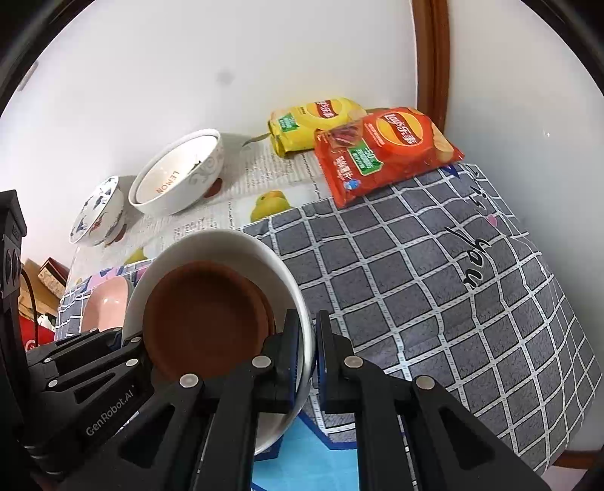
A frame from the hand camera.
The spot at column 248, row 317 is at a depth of 0.12 m.
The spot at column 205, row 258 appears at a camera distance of 0.13 m.
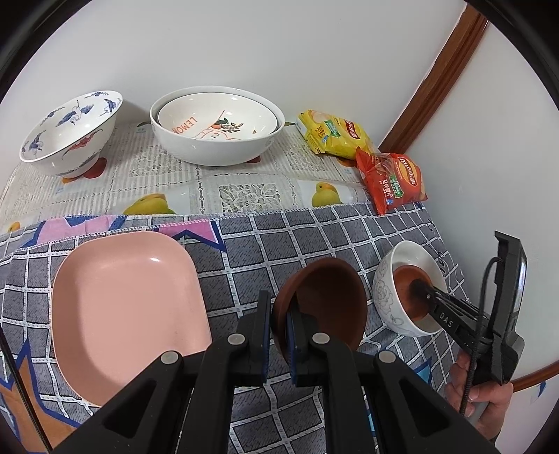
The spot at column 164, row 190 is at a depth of 0.24 m.
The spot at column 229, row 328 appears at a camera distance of 0.18 m.
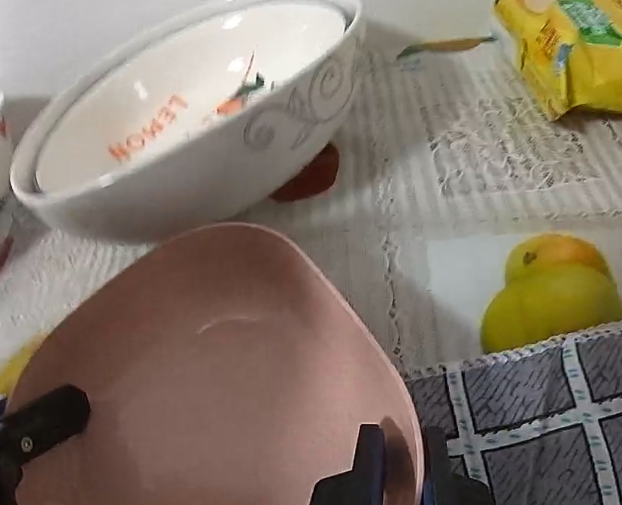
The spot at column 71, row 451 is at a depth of 0.15 m.
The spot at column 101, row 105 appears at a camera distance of 0.27 m.
